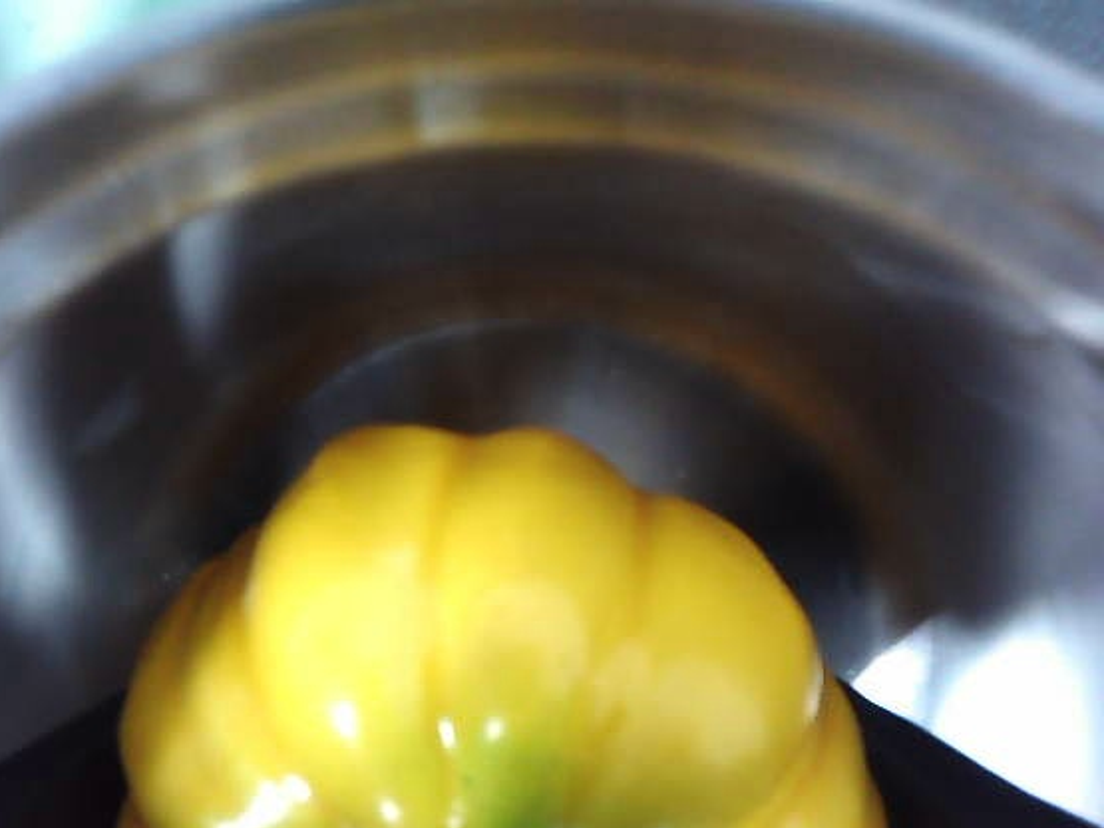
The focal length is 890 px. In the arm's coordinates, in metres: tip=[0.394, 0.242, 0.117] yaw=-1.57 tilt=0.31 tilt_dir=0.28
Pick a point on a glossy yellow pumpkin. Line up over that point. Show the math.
Glossy yellow pumpkin: pixel (498, 697)
Going straight down, the gripper lands at: (490, 690)
Offset right in the image ≈ 0.004 m
Offset up in the image ≈ 0.016 m
Image right, in the arm's axes = (cos(yaw), sin(yaw)) = (cos(-1.57), sin(-1.57)) = (0.001, -1.000)
Image up, in the arm's axes = (-sin(yaw), cos(yaw)) = (1.000, 0.001)
Move = offset right × image right + offset up × image up = 0.004 × (0.001, -1.000) + 0.016 × (1.000, 0.001) = (0.016, -0.004) m
New position = tip + move = (0.394, 0.242) + (0.016, -0.004) = (0.410, 0.238) m
Distance to move = √(0.016² + (-0.004)²) = 0.016 m
Lined up already (within 0.02 m)? 0.016 < 0.02, so yes
